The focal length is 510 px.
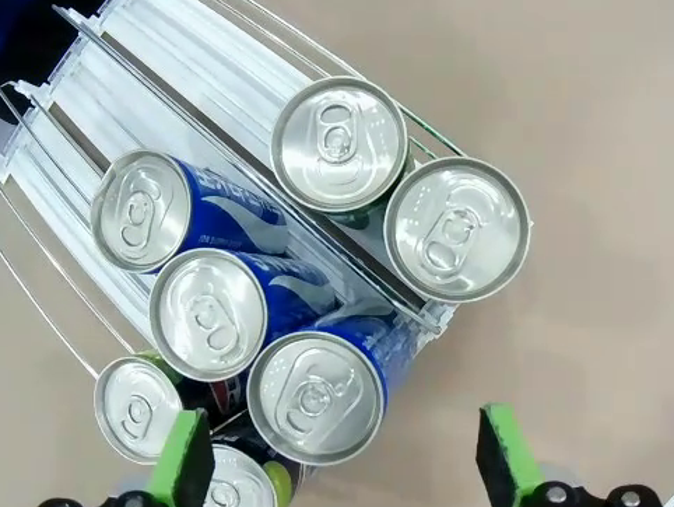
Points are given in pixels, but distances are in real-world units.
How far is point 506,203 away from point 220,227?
12.0cm

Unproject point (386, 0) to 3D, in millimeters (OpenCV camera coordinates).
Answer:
(34, -178, 324)

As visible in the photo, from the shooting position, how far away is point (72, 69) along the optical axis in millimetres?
370

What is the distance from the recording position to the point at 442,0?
31.6cm

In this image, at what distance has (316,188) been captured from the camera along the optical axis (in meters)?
0.18

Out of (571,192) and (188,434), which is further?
(571,192)

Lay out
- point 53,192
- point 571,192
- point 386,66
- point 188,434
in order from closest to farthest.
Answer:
point 188,434 → point 571,192 → point 386,66 → point 53,192

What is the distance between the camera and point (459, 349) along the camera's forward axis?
30.9cm

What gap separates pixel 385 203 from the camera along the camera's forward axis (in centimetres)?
19.2

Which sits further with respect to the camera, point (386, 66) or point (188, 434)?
point (386, 66)

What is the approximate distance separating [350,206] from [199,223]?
6.5cm

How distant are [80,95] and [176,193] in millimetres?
249

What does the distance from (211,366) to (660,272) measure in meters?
0.28

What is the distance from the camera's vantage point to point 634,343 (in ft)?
0.94

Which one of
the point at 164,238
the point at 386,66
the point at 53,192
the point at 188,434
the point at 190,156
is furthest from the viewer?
the point at 53,192

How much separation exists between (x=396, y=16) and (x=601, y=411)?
301 millimetres

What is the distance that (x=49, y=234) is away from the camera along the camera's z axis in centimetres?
37.3

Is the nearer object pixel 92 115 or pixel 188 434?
pixel 188 434

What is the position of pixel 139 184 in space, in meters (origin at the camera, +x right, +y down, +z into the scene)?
(-0.084, -0.030, 0.201)

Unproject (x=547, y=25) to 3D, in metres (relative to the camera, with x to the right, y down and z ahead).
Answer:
(0.144, -0.157, 0.302)

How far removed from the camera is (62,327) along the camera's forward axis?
1.206 ft

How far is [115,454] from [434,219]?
328 mm

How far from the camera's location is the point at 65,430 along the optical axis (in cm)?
36.6
